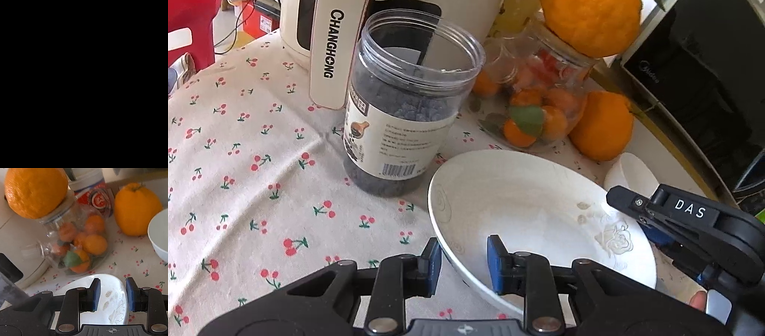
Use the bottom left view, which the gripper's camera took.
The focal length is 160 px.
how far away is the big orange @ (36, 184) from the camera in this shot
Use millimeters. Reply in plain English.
I'd say 177 mm.
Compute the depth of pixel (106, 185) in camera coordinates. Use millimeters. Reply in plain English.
Around 319 mm.
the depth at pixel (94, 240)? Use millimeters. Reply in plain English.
268 mm or so.
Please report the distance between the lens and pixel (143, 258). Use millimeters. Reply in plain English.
That's 248 mm.
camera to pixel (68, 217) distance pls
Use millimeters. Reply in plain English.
Pixel (68, 217) sits about 243 mm away.
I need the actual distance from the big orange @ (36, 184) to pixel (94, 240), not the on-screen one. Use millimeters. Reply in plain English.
~135 mm
